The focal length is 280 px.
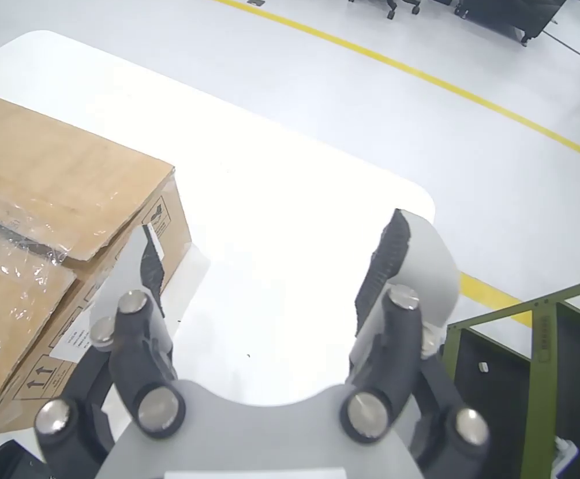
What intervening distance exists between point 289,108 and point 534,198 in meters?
1.449

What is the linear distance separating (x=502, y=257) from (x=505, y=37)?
258.5cm

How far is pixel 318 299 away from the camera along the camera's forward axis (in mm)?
400

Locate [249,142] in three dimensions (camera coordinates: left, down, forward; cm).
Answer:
(8.0, -18.0, 50.8)

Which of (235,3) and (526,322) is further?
(235,3)

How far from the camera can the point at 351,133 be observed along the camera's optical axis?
1490 millimetres

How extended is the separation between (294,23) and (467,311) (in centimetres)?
213.0

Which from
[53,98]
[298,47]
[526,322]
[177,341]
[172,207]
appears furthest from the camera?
[298,47]

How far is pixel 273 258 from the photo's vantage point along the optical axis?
0.415 m

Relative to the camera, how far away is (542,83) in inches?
87.16

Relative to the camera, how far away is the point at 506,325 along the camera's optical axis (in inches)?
45.72

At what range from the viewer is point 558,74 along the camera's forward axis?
7.810 ft

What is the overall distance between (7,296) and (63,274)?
40 millimetres

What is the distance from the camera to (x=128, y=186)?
237 millimetres

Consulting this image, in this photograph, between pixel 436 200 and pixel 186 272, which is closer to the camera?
pixel 186 272

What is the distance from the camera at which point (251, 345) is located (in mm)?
357

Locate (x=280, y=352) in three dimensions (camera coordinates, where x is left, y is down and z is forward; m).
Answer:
(0.015, 0.145, 0.360)

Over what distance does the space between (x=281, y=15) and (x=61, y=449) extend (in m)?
2.531

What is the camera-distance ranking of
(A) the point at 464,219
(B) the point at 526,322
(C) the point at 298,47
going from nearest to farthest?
(B) the point at 526,322
(A) the point at 464,219
(C) the point at 298,47

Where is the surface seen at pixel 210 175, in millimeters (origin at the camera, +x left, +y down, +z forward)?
(139, -107, 459)

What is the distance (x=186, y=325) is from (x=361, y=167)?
40.3 cm

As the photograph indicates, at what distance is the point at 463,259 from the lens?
1258 millimetres

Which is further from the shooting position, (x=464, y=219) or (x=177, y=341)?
(x=464, y=219)
